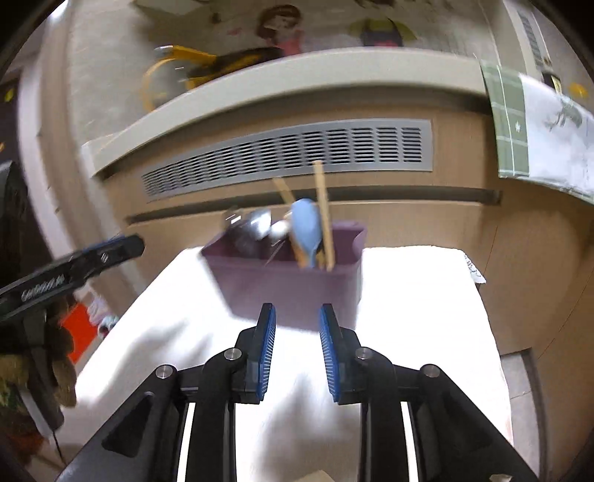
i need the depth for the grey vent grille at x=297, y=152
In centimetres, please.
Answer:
~33.3 cm
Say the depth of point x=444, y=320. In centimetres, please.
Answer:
~23.0 cm
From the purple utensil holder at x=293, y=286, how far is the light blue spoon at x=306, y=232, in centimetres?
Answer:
~6.4 cm
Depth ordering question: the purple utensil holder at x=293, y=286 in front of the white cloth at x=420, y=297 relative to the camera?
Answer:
yes
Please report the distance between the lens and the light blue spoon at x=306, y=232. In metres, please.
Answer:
~0.253 m
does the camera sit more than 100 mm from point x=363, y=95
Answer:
yes
